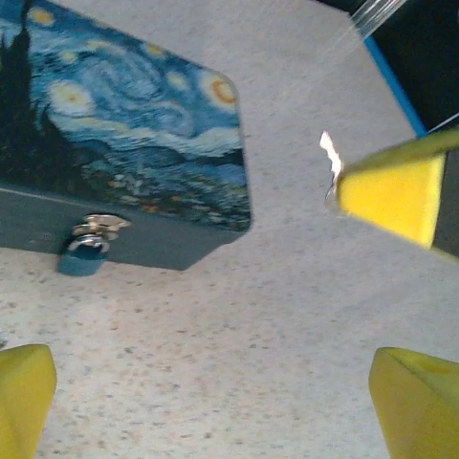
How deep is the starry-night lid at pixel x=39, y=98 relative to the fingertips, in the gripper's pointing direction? 12.5 centimeters.
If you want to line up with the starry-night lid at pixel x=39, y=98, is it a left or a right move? For the starry-night lid at pixel x=39, y=98, it's left.
